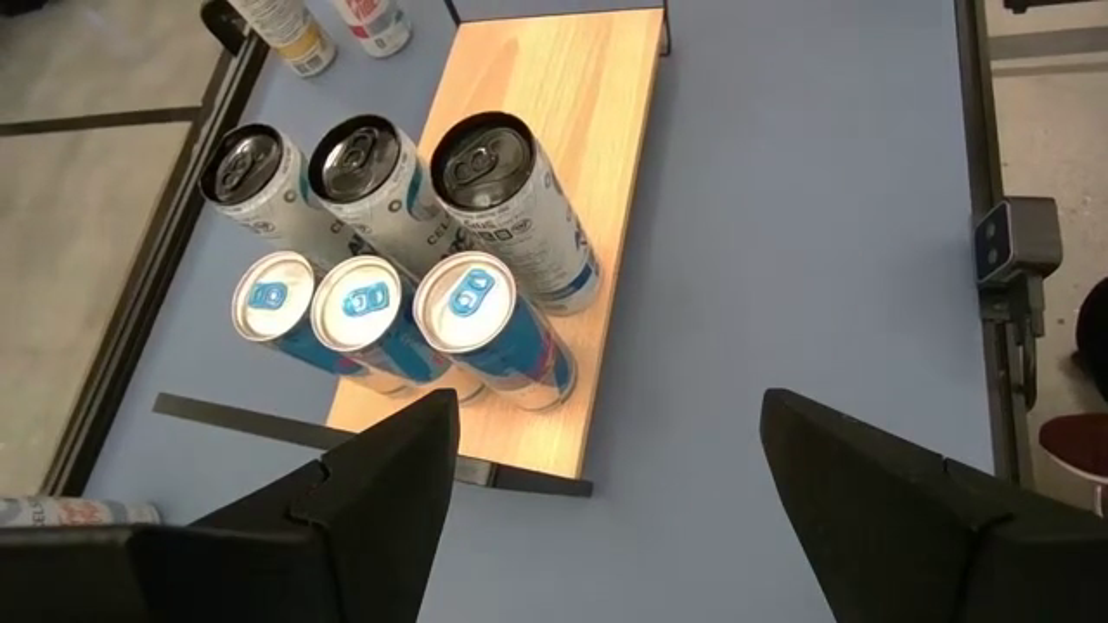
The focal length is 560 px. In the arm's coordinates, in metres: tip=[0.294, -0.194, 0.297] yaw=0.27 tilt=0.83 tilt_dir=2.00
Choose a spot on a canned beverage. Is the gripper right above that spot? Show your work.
Canned beverage: at (478, 322)
Spot straight below the gripper: (652, 540)
Offset right in the picture ≈ -0.066 m
Offset up in the picture ≈ 0.079 m
Picture right, in the arm's axes = (cos(yaw), sin(yaw)) = (cos(0.27), sin(0.27)) = (0.964, 0.267)
Picture up, in the arm's axes = (-sin(yaw), cos(yaw)) = (-0.267, 0.964)
Move = offset right × picture right + offset up × picture up = -0.066 × (0.964, 0.267) + 0.079 × (-0.267, 0.964) = (-0.085, 0.059) m
Goal = tip + move = (0.294, -0.194) + (-0.085, 0.059) = (0.209, -0.135) m
Distance to move = √((-0.085)² + 0.059²) = 0.103 m
Lined up (within 0.02 m)? 0.103 ≥ 0.02, so no
